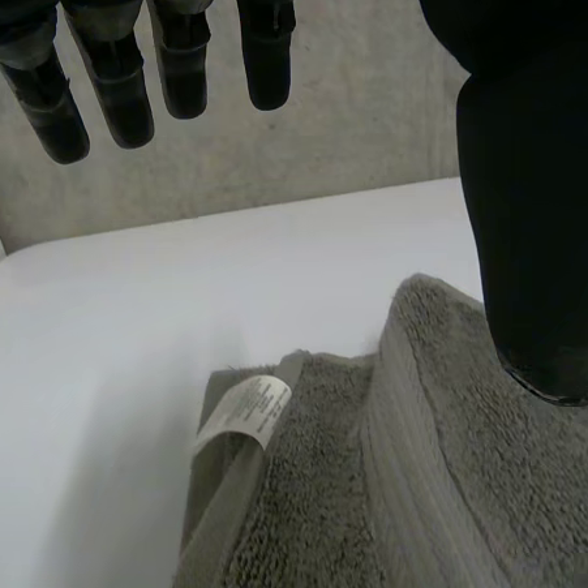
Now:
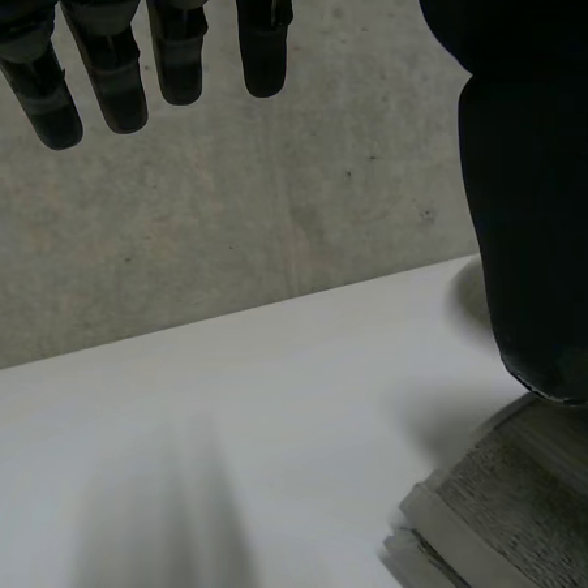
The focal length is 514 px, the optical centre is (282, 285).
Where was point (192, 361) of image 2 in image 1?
[337, 228]
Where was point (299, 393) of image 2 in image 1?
[460, 261]
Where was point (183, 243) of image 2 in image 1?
[328, 111]
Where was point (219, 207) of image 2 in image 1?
[369, 75]
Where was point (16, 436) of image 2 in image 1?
[176, 278]
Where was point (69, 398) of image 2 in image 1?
[219, 251]
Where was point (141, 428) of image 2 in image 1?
[299, 279]
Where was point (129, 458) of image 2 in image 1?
[293, 302]
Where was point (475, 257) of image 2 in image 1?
out of view
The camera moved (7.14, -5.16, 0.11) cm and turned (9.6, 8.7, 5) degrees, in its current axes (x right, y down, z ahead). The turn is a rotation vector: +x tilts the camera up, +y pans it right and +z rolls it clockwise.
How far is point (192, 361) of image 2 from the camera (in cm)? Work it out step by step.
In image 1: (337, 228)
Lens distortion: small
Corrected for the turn = (337, 228) rotated by (-9.6, -8.7, -5) degrees = (257, 313)
Parallax in x = 257 - 192 = 65 px
Pixels from centre = 257 - 282 = -25 px
Depth = (focal length * move right - pixels from centre * move ahead) / parallax = (514 * 7.14 - (-25) * 0.11) / 65 = (3669.96 - (-2.75)) / 65 = 3672.71 / 65 = 56.5 cm
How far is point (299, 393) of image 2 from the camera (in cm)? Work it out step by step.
In image 1: (460, 261)
Lens distortion: small
Corrected for the turn = (460, 261) rotated by (-9.6, -8.7, -5) degrees = (378, 335)
Parallax in x = 378 - 299 = 79 px
Pixels from centre = 378 - 282 = 96 px
Depth = (focal length * move right - pixels from centre * move ahead) / parallax = (514 * 7.14 - 96 * 0.11) / 79 = (3669.96 - 10.56) / 79 = 3659.4 / 79 = 46.3 cm
